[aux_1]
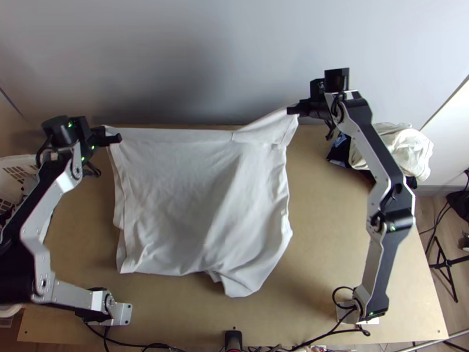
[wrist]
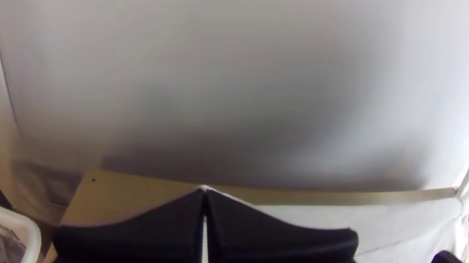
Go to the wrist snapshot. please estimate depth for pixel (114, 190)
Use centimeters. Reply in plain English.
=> The estimated depth of pixel (114, 190) from the camera is 32.2 centimeters.
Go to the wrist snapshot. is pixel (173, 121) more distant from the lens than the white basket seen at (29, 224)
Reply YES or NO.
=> YES
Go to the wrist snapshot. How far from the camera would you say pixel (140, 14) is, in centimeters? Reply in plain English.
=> The distance from the camera to pixel (140, 14) comes out to 31.8 centimeters.
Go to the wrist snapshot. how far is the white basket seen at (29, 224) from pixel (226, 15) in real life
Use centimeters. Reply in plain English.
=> The straight-line distance between pixel (226, 15) and the white basket seen at (29, 224) is 46.4 centimeters.
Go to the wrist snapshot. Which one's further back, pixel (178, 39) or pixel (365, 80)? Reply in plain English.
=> Given pixel (178, 39) and pixel (365, 80), the farther one from the lens is pixel (365, 80).
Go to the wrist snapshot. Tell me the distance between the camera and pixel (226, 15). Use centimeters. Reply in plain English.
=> Along the camera's viewing axis, pixel (226, 15) is 33.2 centimeters out.
